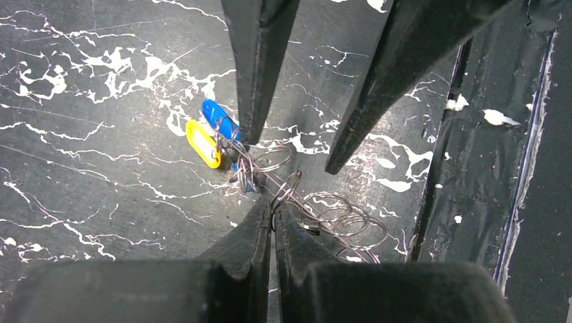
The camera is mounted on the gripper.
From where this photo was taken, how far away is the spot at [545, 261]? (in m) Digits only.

0.246

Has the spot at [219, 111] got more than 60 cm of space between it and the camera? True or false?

False

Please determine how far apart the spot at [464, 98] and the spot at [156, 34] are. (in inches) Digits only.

10.4

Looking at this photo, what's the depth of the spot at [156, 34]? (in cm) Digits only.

26.4

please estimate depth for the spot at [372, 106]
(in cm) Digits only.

9.7

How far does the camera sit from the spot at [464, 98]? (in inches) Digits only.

10.4

